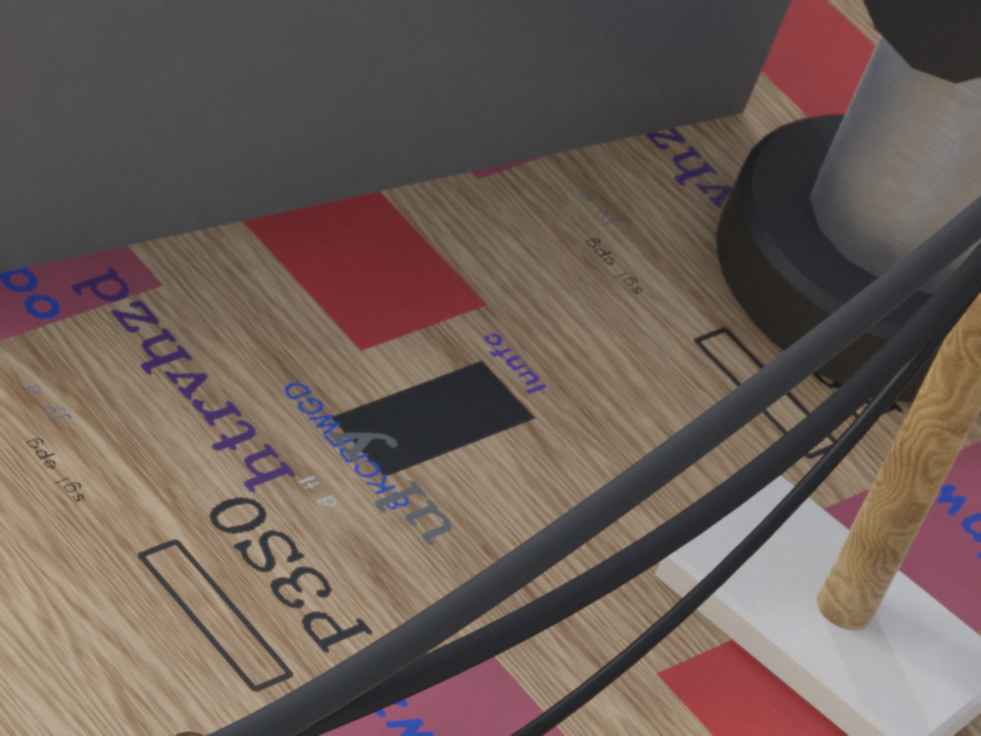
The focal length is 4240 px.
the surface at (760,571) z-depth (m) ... 1.5
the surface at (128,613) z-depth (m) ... 1.4
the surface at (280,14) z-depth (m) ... 1.5
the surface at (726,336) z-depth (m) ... 1.6
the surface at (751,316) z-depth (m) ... 1.6
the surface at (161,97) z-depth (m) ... 1.5
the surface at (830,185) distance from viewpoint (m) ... 1.6
